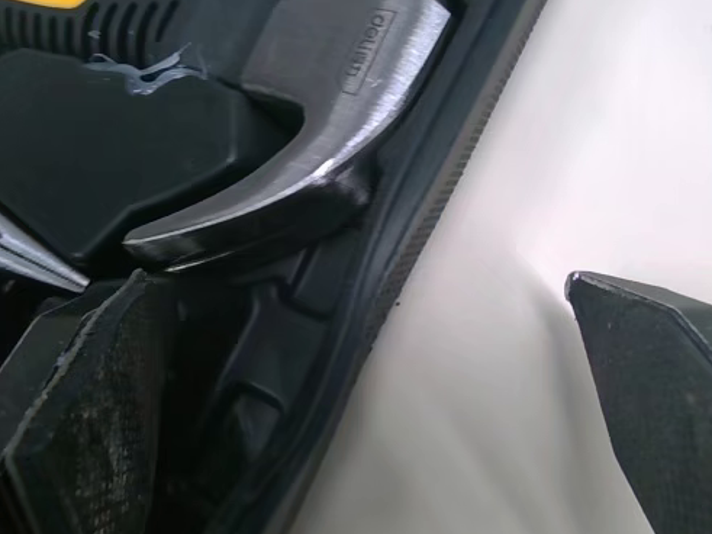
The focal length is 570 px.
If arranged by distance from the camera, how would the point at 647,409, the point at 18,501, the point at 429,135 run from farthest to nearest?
the point at 429,135, the point at 647,409, the point at 18,501

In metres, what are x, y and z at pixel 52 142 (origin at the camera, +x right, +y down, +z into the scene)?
(-0.062, -0.025, 0.115)

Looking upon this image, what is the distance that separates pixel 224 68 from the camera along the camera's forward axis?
10.8 cm

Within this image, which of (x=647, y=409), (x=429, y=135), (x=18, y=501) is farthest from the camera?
(x=429, y=135)

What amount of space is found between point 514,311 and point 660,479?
4.4 cm

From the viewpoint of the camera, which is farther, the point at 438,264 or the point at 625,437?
the point at 438,264

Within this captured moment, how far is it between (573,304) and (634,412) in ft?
0.078

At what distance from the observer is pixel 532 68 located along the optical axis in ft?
0.434

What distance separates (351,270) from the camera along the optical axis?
0.094 meters

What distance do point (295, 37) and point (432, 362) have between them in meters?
0.067

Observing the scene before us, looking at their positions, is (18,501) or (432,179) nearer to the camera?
(18,501)

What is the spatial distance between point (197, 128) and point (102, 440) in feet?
0.201

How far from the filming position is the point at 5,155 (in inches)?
4.62

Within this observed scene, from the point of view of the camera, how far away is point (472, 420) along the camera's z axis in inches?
4.20

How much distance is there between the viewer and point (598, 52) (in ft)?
0.432

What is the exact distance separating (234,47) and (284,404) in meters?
0.068

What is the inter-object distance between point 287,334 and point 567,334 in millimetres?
53

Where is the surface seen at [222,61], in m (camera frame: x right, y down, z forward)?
(-0.026, -0.039, 0.109)

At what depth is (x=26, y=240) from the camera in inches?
4.25

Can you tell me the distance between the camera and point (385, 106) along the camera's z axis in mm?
95

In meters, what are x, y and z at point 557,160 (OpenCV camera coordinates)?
(0.042, -0.022, 0.123)

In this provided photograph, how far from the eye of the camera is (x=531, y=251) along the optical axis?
11.6 centimetres

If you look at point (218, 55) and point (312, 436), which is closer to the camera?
point (312, 436)
